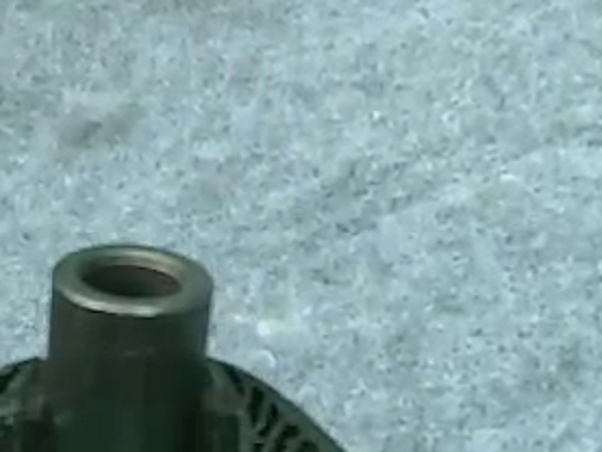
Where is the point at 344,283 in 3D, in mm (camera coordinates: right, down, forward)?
(8, 11, 191)

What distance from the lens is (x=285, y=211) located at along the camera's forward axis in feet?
0.638

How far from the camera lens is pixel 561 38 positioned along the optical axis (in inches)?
7.77

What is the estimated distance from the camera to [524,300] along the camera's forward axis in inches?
7.41

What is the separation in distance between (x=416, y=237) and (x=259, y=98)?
42 mm

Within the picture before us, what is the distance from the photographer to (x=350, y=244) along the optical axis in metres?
0.192

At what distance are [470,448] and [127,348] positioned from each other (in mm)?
96

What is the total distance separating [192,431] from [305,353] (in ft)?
0.243

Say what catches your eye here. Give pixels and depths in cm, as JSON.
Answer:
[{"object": "dark cylindrical metal sleeve", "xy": [124, 333], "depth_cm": 10.6}]

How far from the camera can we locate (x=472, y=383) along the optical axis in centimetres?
18.6

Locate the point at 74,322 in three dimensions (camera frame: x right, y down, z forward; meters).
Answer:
(-0.025, 0.011, 0.107)

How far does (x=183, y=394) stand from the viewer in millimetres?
112

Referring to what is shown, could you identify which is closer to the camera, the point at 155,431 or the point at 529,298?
the point at 155,431

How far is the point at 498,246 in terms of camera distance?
191 millimetres

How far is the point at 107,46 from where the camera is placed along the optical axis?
0.669 ft

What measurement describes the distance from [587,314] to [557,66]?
1.88 inches

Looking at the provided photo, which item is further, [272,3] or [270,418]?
[272,3]
